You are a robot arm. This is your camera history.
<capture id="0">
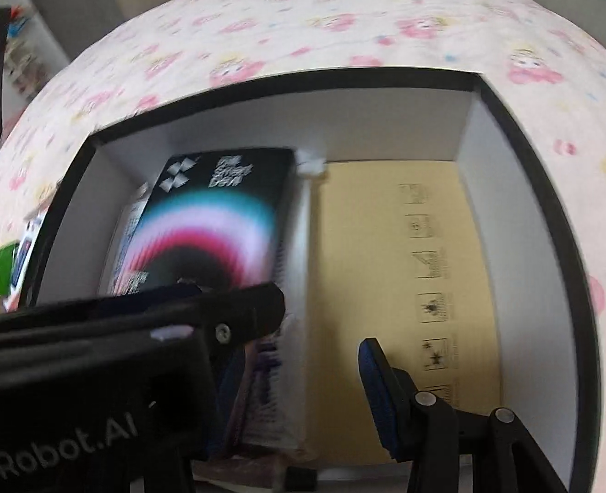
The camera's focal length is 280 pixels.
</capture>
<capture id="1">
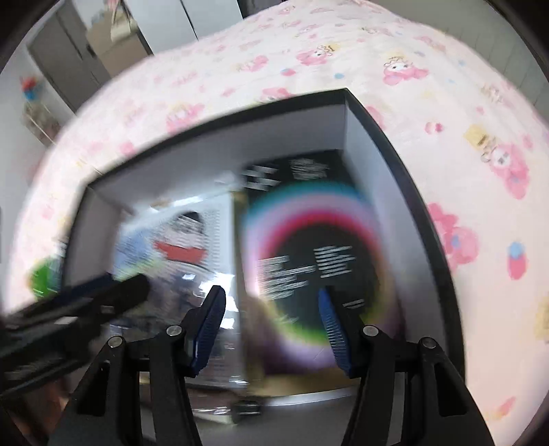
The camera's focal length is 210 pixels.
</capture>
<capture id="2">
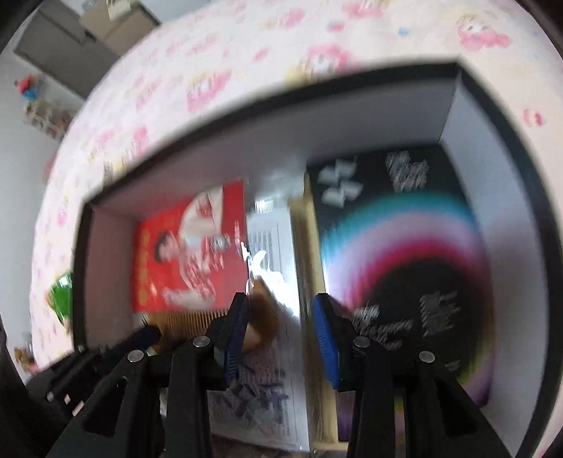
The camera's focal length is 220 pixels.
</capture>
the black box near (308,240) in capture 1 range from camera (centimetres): 16.1
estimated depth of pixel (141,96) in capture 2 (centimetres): 43.1
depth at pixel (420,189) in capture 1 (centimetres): 16.4
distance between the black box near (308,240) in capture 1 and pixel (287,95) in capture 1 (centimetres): 26.2
